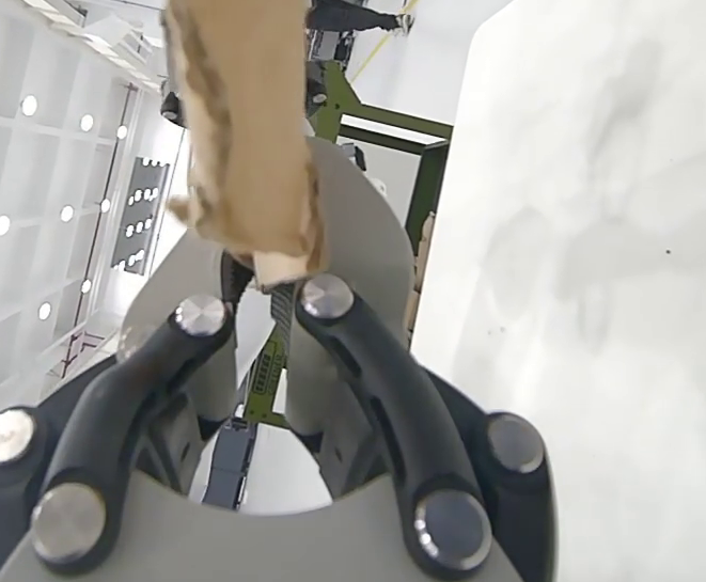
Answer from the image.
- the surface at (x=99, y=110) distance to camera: 5.88 m
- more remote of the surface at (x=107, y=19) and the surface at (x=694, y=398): The surface at (x=107, y=19)
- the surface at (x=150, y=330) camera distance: 0.09 m
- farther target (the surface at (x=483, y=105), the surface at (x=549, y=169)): The surface at (x=483, y=105)
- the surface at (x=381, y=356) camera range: 0.08 m
